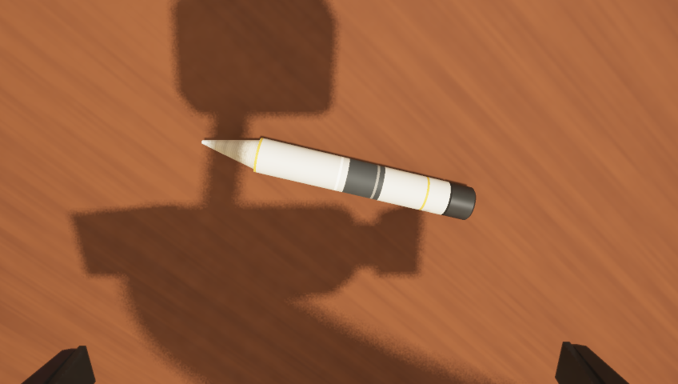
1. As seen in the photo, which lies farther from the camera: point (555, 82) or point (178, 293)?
Of point (555, 82) and point (178, 293), the one farther from the camera is point (178, 293).
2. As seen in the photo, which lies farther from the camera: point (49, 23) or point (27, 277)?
Of point (49, 23) and point (27, 277), the one farther from the camera is point (27, 277).
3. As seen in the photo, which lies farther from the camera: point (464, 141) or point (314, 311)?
Of point (464, 141) and point (314, 311), the one farther from the camera is point (314, 311).
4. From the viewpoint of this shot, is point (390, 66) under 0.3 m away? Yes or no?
Yes.
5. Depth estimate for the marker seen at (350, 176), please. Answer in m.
The camera's distance to the marker seen at (350, 176) comes out to 0.190 m.
